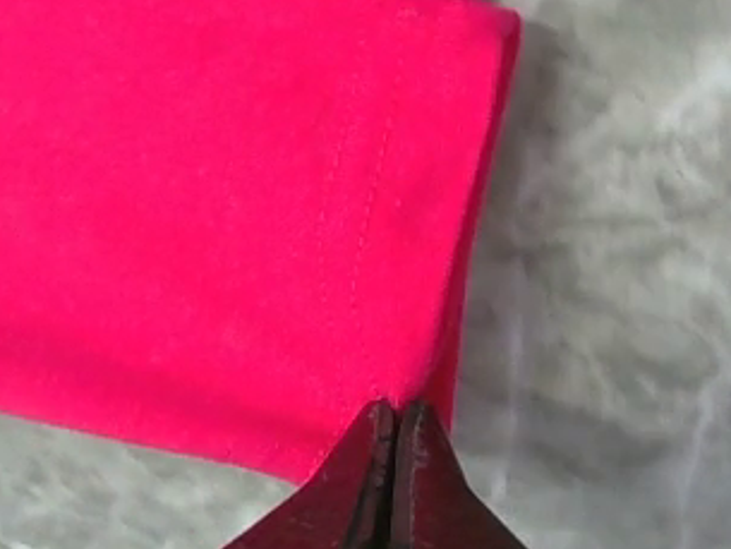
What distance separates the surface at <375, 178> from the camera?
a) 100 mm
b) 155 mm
b) 155 mm
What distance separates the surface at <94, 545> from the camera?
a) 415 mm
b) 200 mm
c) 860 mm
b) 200 mm
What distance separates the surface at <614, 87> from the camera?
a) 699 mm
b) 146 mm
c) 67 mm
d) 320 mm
b) 146 mm
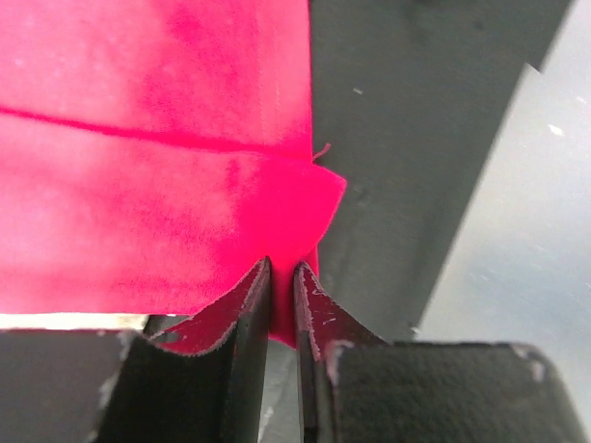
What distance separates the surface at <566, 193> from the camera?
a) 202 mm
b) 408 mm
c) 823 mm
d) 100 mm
a) 202 mm
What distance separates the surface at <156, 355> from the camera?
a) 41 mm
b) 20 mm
a) 41 mm
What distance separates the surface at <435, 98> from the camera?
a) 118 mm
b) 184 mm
b) 184 mm
